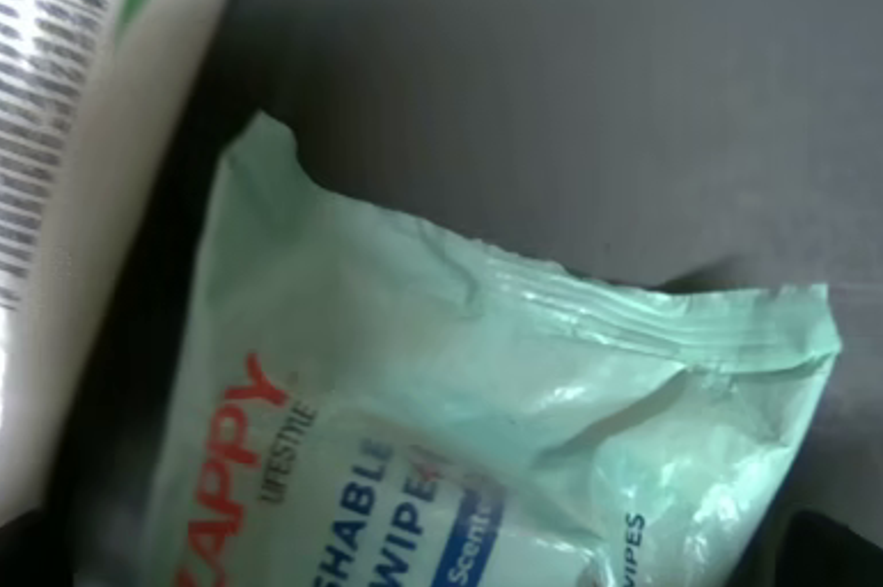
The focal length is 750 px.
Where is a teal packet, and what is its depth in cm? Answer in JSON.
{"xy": [482, 441], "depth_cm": 9.0}
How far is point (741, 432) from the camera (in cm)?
8.8
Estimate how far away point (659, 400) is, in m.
0.09
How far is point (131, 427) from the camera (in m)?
0.12
